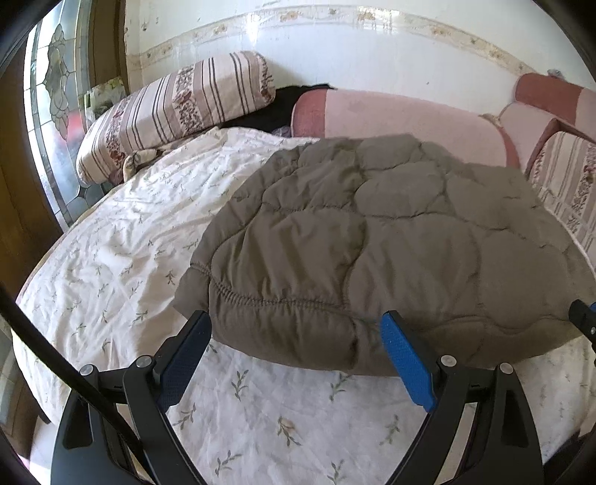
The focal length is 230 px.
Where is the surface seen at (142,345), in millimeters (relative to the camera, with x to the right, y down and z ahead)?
(-136, 85, 155)

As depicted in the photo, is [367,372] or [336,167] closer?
[367,372]

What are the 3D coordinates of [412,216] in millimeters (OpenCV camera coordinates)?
(96, -27, 171)

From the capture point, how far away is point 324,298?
0.14 metres

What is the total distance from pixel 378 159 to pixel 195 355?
269mm

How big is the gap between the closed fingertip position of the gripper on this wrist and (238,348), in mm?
57

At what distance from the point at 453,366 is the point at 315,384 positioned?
120mm

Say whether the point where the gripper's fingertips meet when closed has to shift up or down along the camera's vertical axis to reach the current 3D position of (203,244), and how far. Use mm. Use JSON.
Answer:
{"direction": "up", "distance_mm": 39}

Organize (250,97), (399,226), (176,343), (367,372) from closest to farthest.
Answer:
1. (176,343)
2. (367,372)
3. (399,226)
4. (250,97)

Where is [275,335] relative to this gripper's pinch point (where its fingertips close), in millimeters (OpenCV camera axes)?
(-12, 17, 1)

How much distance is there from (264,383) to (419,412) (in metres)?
0.13

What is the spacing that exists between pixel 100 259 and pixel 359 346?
0.38 m

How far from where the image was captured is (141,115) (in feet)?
1.65

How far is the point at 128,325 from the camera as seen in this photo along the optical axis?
6.63 inches

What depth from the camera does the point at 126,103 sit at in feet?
1.77

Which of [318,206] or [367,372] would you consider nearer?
[367,372]

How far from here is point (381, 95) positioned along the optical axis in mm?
561

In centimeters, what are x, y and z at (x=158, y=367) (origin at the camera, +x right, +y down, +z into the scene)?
(-5.0, 4.2, 6.3)

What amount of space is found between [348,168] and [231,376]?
236 millimetres

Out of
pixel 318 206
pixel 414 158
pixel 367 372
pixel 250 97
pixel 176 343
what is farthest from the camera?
pixel 250 97

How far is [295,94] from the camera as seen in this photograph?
25.69 inches

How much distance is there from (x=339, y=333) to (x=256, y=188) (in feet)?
0.56

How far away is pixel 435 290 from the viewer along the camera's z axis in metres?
0.12

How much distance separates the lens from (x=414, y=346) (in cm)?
7.7

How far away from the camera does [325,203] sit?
199mm

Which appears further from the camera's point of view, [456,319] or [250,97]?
[250,97]

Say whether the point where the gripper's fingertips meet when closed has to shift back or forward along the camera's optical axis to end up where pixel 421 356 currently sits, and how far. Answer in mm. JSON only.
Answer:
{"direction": "back", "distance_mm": 61}
